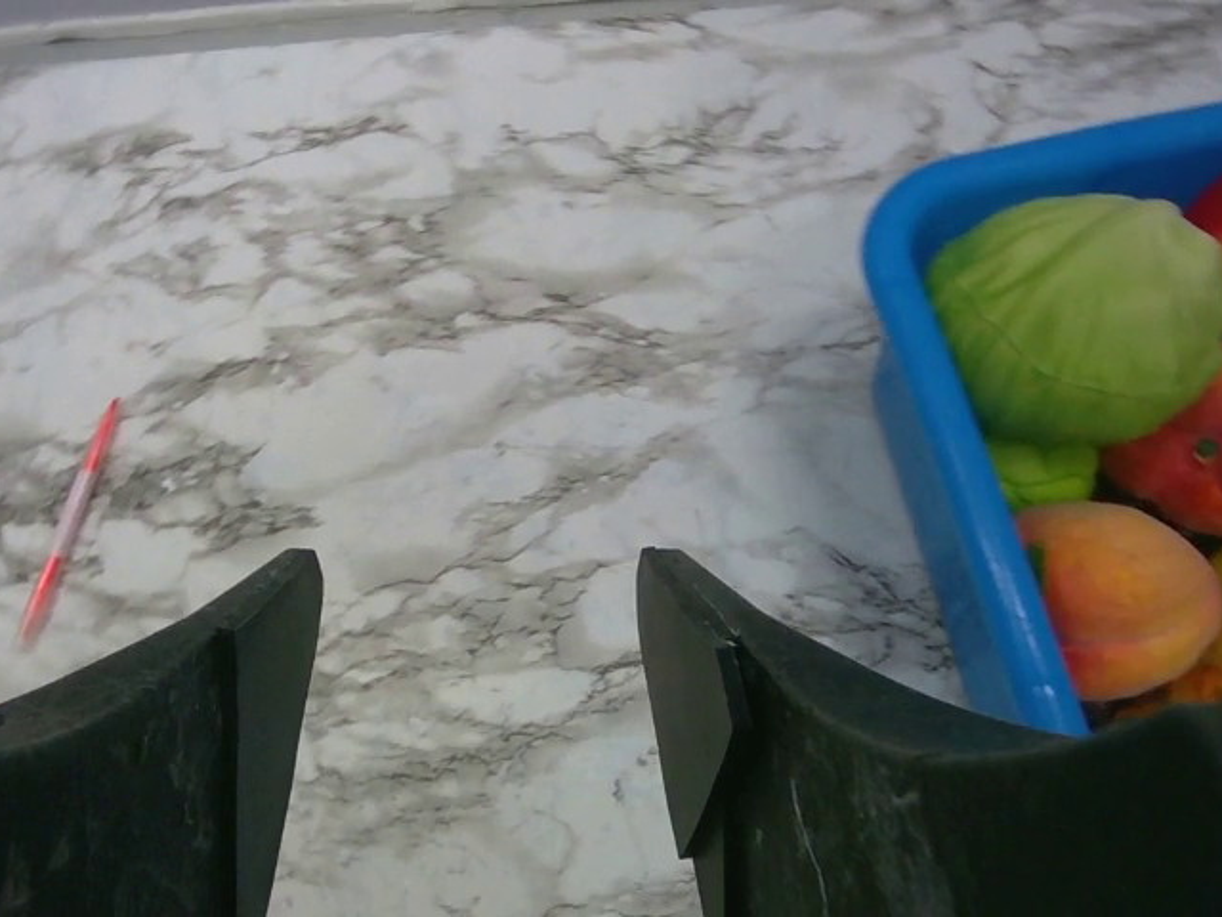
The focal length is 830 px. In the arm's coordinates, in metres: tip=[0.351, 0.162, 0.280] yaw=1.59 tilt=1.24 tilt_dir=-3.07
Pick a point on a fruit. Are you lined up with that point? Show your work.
Fruit: at (1127, 581)
Where the gripper would land if lowered straight down: (583, 697)
Offset right in the picture ≈ 0.192 m
Offset up in the picture ≈ 0.023 m
Picture right, in the arm's axes = (cos(yaw), sin(yaw)) = (cos(1.59), sin(1.59)) = (-0.019, 1.000)
Picture up, in the arm's axes = (-sin(yaw), cos(yaw)) = (-1.000, -0.019)
Move = offset right × picture right + offset up × picture up = 0.192 × (-0.019, 1.000) + 0.023 × (-1.000, -0.019) = (-0.027, 0.192) m
New position = tip + move = (0.351, 0.162) + (-0.027, 0.192) = (0.324, 0.354) m
Distance to move = √((-0.027)² + 0.192²) = 0.194 m
Lined up (within 0.02 m)? 0.194 ≥ 0.02, so no
